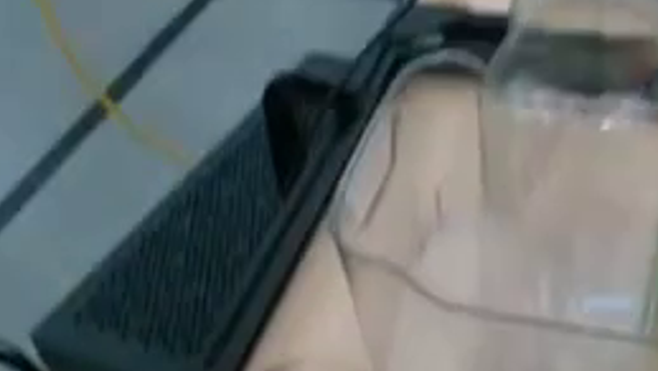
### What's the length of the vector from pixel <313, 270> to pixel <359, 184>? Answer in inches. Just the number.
2.5

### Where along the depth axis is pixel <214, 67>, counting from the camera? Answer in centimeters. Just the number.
234.5

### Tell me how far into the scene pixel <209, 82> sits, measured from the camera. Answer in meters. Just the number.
2.279

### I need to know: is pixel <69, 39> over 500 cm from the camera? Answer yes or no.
No

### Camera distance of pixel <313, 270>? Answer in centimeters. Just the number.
48.9

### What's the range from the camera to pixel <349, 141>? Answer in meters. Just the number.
0.554

